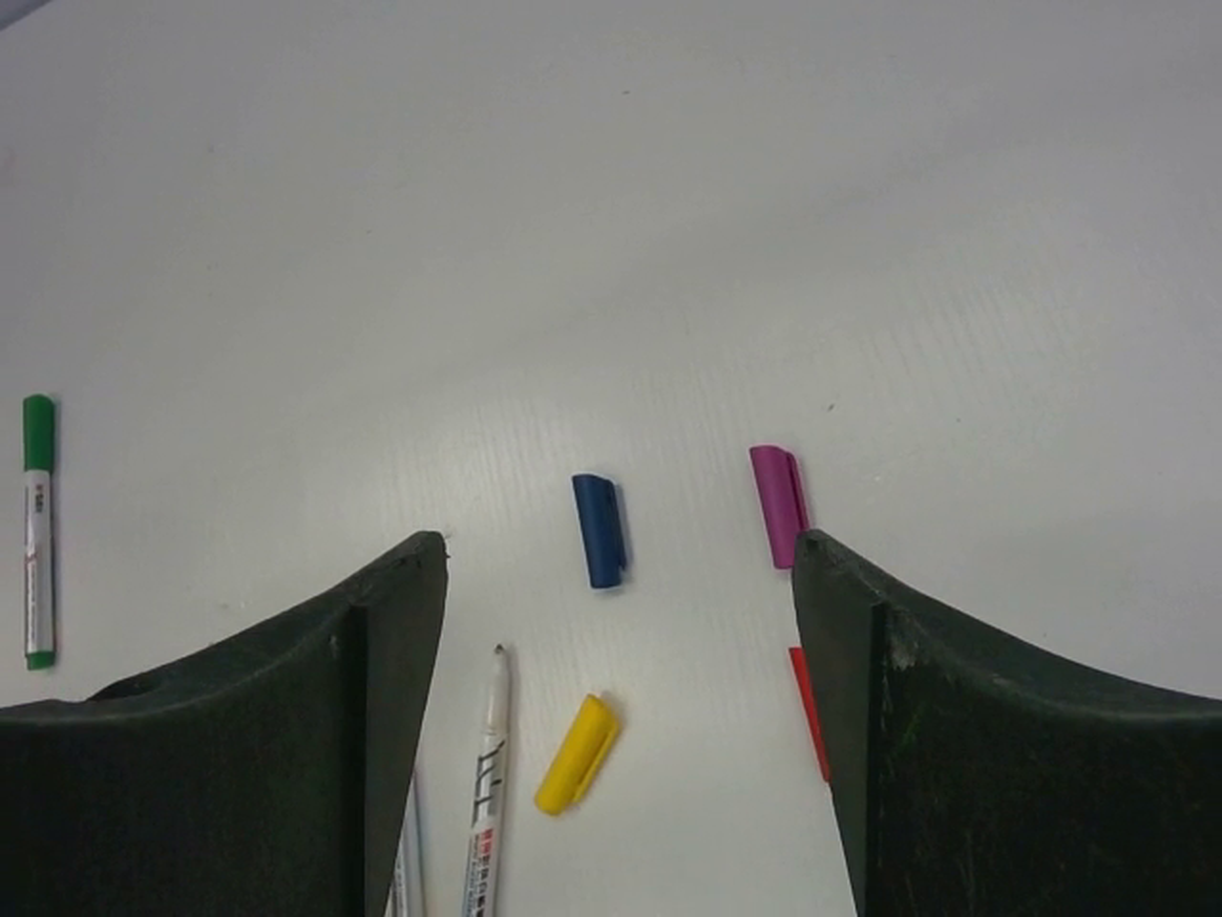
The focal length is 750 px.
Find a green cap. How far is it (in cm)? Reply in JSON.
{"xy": [41, 409], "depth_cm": 38.6}
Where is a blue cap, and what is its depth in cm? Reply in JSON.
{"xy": [596, 491], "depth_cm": 27.2}
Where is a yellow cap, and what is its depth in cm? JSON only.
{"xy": [596, 726], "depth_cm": 25.4}
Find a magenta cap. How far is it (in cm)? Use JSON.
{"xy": [778, 482], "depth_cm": 25.0}
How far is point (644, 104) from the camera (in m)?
0.31
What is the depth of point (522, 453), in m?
0.29
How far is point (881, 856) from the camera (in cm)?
9.9
